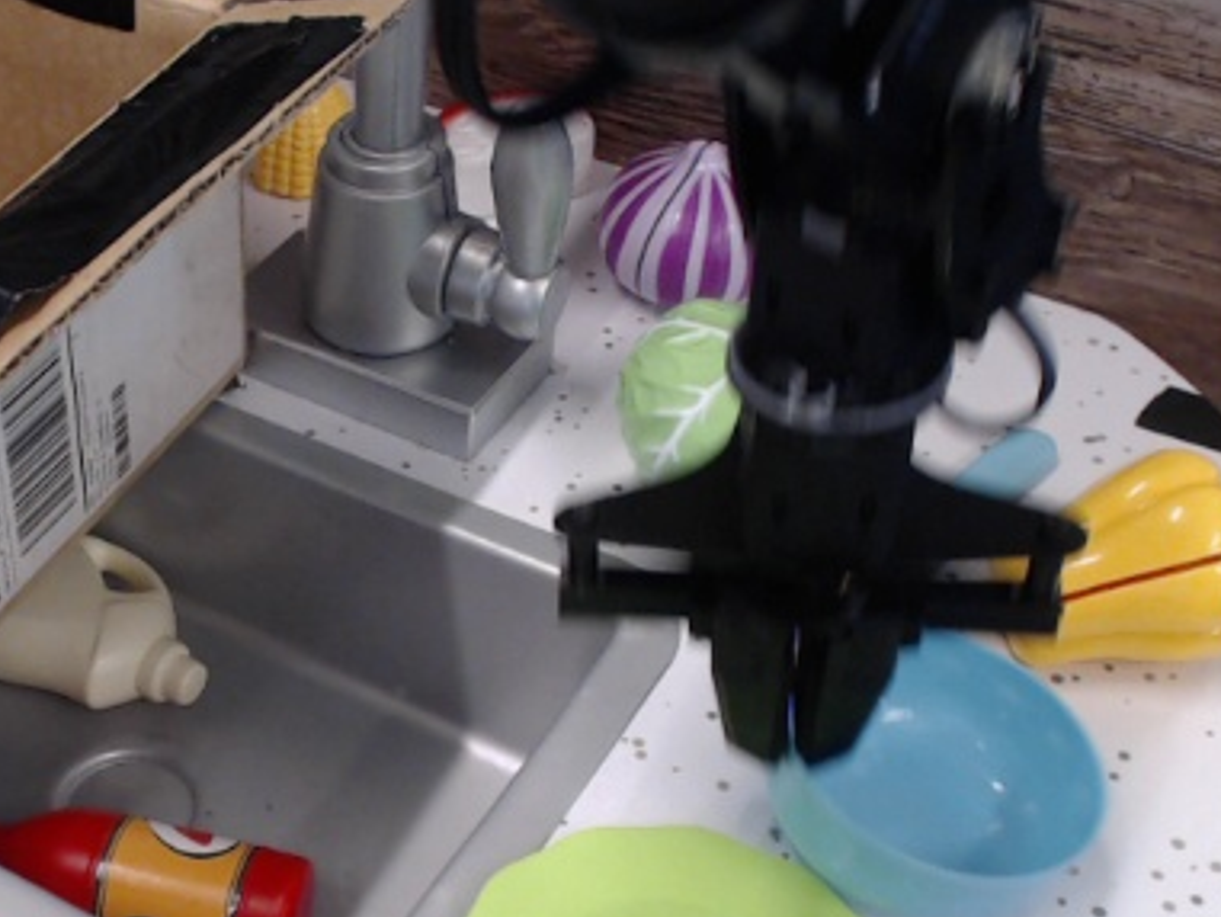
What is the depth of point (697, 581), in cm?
40.7
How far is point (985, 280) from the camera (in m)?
0.332
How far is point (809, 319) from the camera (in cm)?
34.3
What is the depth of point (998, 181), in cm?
31.9
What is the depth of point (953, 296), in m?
0.326
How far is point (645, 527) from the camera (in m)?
0.393
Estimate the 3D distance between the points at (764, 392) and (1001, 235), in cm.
4.8
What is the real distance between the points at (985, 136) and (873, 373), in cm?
5.0
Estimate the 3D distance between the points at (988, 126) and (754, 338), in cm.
6.5
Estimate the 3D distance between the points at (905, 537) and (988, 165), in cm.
9.5
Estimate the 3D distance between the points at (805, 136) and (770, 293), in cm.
2.9
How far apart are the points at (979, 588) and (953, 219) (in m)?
0.111
